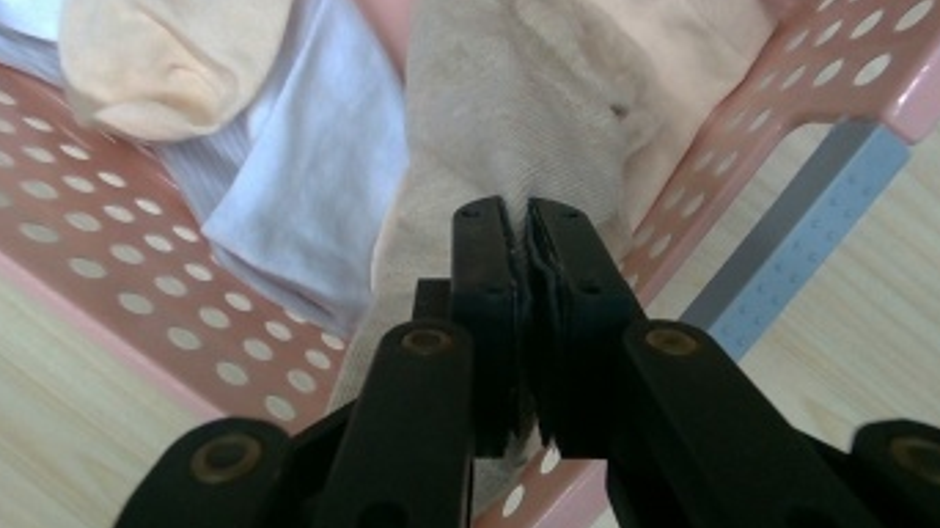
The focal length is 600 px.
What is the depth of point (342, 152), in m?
0.192
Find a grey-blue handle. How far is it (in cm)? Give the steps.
Pixel: (795, 246)
Edge pixels: (768, 209), (826, 256)
Size in the image = sqrt((826 - 768)^2 + (256 - 209)^2) = 75 px
True size: about 1.5 cm
Depth = focal length * true size / size in the image = 600 * 1.5 / 75 = 12.0 cm
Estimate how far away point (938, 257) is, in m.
0.208
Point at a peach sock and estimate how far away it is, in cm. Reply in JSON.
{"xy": [177, 6], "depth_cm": 18.2}
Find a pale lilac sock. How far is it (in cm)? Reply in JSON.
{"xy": [306, 141], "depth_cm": 18.2}
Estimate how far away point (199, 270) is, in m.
0.184
